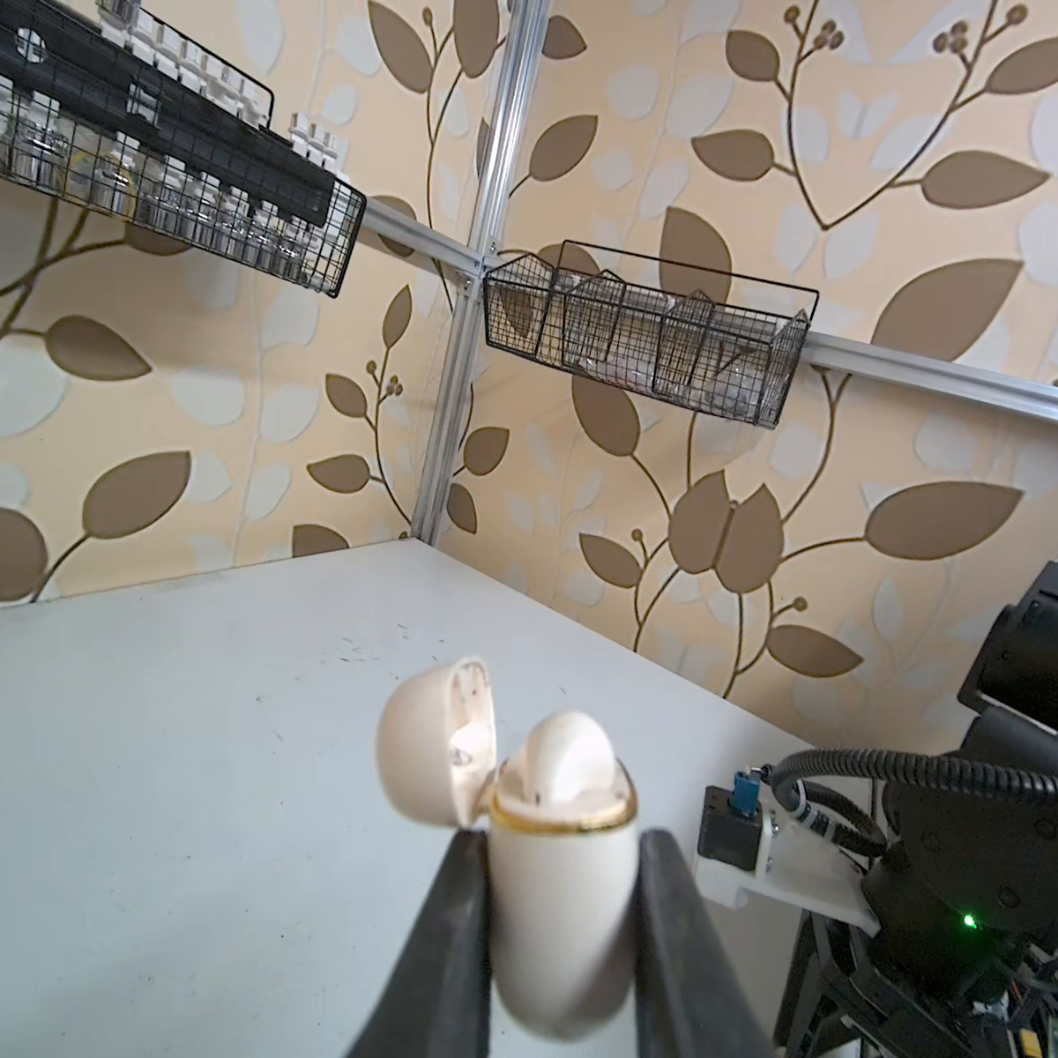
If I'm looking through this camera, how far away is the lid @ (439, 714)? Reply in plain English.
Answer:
From the look of it, the lid @ (439, 714) is 4 in from the camera.
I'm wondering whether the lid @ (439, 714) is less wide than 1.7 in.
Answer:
Yes
